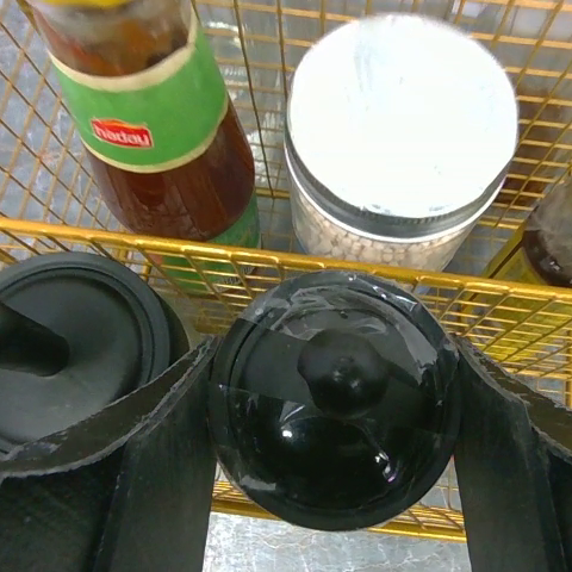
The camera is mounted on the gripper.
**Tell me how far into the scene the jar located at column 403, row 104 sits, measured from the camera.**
121 mm

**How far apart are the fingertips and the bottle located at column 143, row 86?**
85 mm

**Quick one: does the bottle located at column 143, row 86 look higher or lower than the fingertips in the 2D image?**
higher

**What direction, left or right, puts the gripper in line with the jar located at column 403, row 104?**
right

